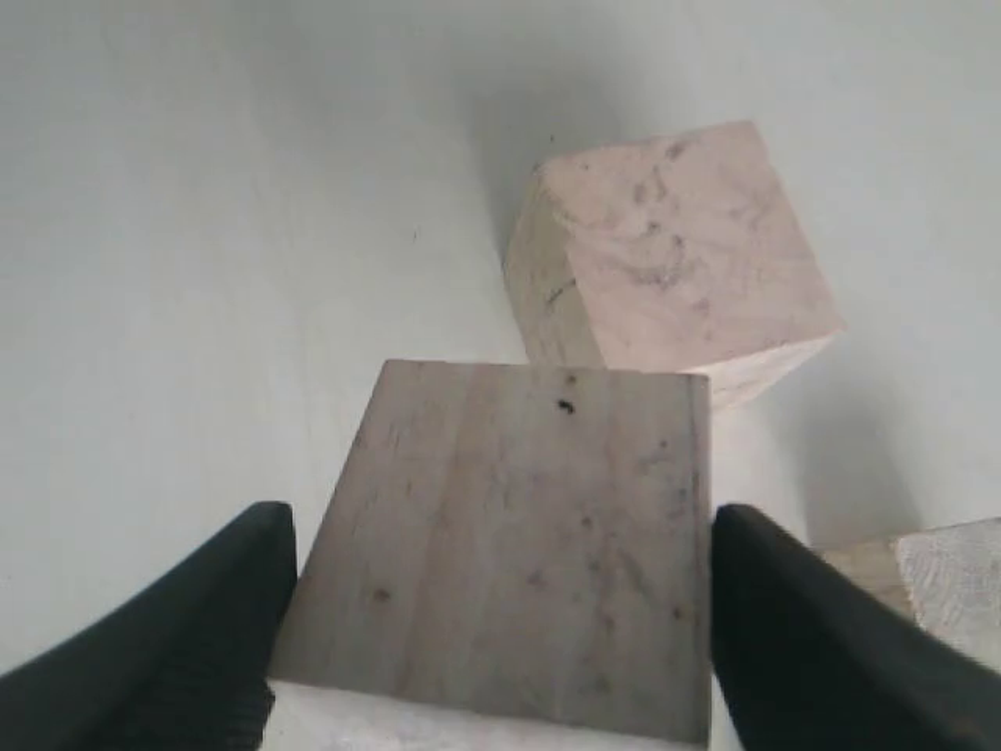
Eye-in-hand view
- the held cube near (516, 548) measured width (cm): 6.1
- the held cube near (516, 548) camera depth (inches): 4.7
